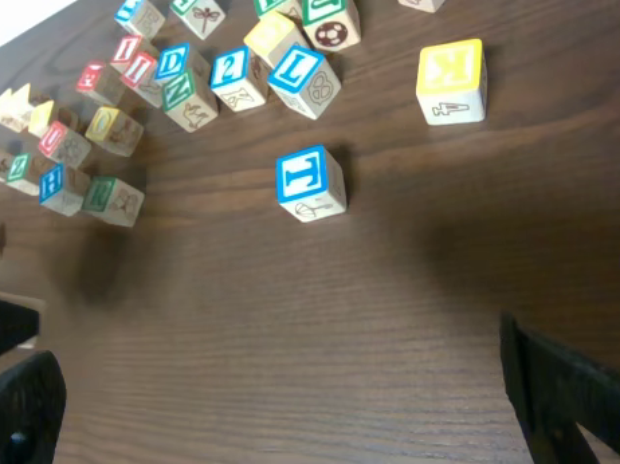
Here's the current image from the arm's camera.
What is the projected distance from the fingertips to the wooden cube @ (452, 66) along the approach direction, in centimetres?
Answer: 16.0 cm
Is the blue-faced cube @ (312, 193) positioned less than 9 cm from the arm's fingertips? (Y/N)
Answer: N
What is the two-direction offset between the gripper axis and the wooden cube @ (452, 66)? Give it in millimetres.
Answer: right by 91 mm, then up by 51 mm
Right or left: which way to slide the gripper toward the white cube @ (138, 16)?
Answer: left
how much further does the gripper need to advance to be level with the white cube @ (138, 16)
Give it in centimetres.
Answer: 37.7 cm
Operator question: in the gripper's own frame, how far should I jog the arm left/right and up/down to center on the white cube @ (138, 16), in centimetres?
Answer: left by 12.7 cm, then up by 7.7 cm
